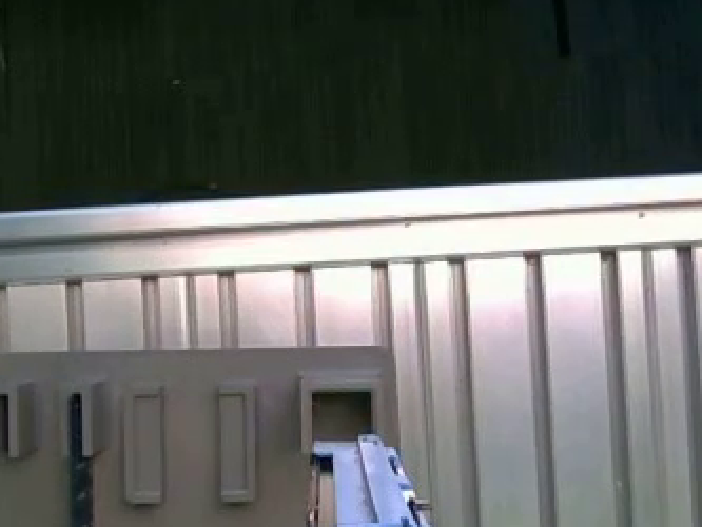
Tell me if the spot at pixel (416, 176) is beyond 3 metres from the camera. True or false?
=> False
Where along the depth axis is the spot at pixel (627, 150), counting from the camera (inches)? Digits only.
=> 50.6
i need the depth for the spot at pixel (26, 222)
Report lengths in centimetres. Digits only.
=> 42.7
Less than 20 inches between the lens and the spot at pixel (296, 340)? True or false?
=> True
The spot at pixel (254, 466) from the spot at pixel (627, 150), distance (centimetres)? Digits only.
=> 103.0
